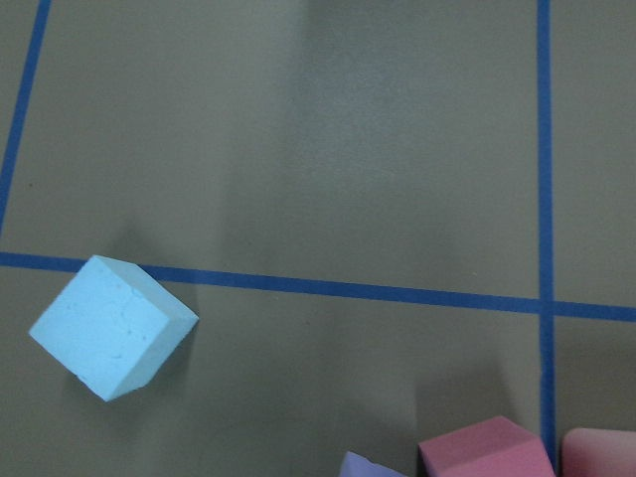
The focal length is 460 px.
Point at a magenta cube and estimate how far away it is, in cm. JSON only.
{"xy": [493, 447], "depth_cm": 25.4}
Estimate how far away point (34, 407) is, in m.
0.315
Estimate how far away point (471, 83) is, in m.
0.344
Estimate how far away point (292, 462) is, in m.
0.304
